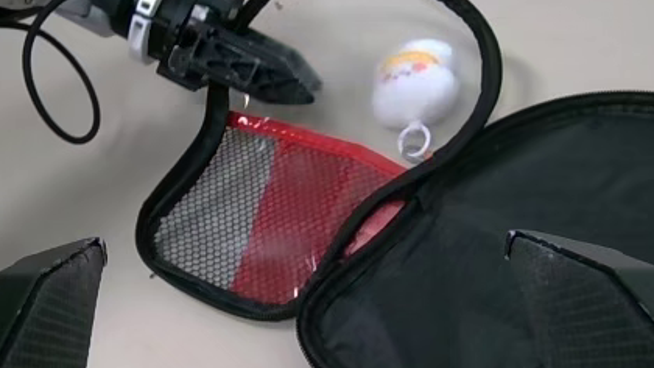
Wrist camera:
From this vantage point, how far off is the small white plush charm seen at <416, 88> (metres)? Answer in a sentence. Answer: Along the camera's viewing axis, the small white plush charm seen at <416, 88> is 0.391 metres out.
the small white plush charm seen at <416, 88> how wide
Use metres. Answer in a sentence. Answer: The small white plush charm seen at <416, 88> is approximately 0.052 metres in width.
